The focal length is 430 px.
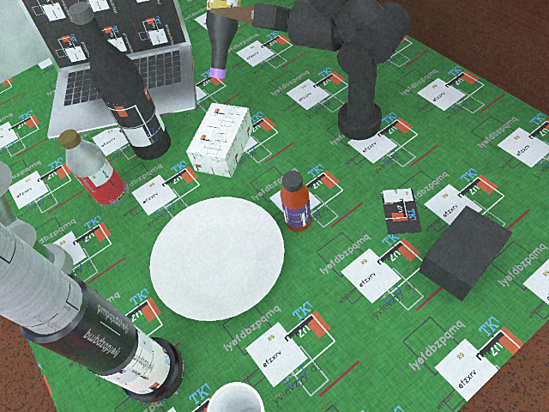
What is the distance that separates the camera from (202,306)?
0.662 m

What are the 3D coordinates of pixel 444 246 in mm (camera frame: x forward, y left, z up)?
(620, -243, -58)

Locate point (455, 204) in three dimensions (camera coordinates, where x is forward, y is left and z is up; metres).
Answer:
(0.719, -0.299, 0.002)

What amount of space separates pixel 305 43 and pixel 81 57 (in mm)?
585

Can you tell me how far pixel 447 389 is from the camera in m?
0.572

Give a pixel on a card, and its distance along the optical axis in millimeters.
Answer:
(401, 211), 723 millimeters

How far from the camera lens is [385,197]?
0.741 meters

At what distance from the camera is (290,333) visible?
63.7cm

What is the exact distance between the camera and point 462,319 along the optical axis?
0.618 m

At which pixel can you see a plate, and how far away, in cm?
(217, 258), 71.3 cm

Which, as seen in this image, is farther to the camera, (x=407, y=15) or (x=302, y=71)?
(x=302, y=71)

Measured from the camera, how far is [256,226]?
73.0cm

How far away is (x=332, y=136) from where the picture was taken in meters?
0.829

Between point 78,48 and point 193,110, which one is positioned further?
point 78,48

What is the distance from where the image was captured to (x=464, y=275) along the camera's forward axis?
59.3 centimetres

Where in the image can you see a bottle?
[122,88]

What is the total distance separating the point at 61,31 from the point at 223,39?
41.5 cm

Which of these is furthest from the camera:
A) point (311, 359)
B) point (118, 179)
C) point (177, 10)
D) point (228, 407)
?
point (177, 10)

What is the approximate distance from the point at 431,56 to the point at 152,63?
0.617 m

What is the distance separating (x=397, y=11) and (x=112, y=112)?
0.492 m
